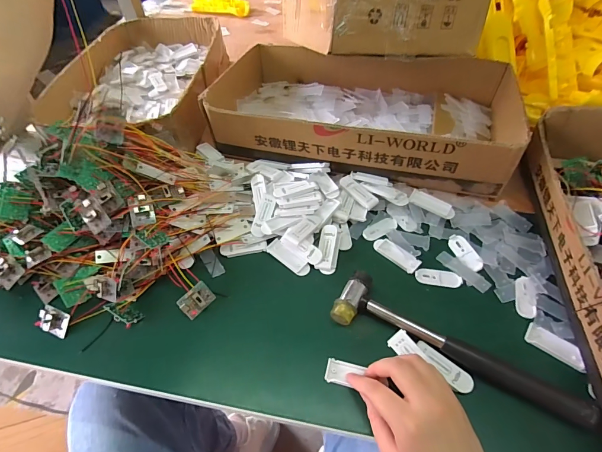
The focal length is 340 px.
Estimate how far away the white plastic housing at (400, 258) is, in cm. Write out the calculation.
Endpoints: (375, 240), (417, 269)
Physical size ≈ 6.1 cm
Size in the image = sqrt((417 - 375)^2 + (269 - 240)^2) = 51 px
Depth = focal length * physical size / size in the image = 340 * 6.1 / 51 = 40.7 cm
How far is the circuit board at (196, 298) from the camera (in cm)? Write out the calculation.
Endpoints: (182, 312), (209, 288)
Physical size ≈ 4.0 cm
Size in the image = sqrt((209 - 182)^2 + (312 - 288)^2) = 36 px
Depth = focal length * physical size / size in the image = 340 * 4.0 / 36 = 37.8 cm
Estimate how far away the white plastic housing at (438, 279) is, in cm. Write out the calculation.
Endpoints: (414, 275), (463, 281)
Physical size ≈ 5.6 cm
Size in the image = sqrt((463 - 414)^2 + (281 - 275)^2) = 49 px
Depth = focal length * physical size / size in the image = 340 * 5.6 / 49 = 38.9 cm
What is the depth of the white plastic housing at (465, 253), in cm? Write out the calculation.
Endpoints: (451, 235), (479, 270)
Physical size ≈ 5.4 cm
Size in the image = sqrt((479 - 451)^2 + (270 - 235)^2) = 45 px
Depth = focal length * physical size / size in the image = 340 * 5.4 / 45 = 40.8 cm
